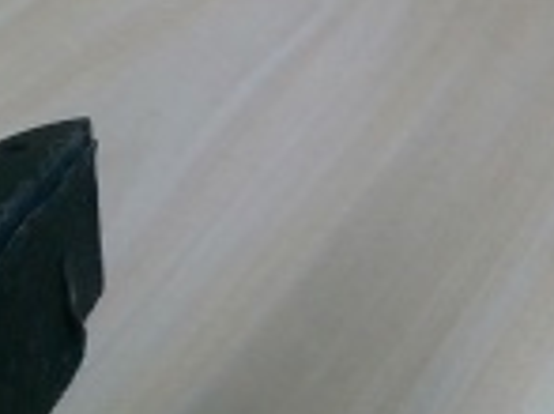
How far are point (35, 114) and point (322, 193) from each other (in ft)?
0.249

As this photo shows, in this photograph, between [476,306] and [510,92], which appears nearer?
[476,306]

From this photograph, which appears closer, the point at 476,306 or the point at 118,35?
the point at 476,306

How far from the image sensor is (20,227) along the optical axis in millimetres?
77

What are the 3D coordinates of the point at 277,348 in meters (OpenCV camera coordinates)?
(0.000, 0.032, 0.193)

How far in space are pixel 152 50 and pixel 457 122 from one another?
8.7 centimetres

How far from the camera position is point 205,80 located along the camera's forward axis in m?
0.223

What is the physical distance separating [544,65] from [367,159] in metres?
0.067

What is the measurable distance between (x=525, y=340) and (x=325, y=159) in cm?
6.7

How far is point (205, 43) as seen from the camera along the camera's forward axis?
228 mm

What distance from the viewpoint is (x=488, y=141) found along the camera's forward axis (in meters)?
0.224

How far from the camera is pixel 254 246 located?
0.203m

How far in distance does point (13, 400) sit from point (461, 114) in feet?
0.569

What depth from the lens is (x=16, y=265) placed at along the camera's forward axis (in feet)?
0.251

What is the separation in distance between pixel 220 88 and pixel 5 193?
0.148 m

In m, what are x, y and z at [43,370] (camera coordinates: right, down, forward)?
(-0.023, 0.016, 0.083)

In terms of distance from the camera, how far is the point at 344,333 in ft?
0.643

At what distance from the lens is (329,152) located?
217 mm

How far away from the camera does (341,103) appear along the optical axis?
0.224 metres

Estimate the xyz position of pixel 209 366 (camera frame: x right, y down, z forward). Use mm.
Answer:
(-15, 35, 189)
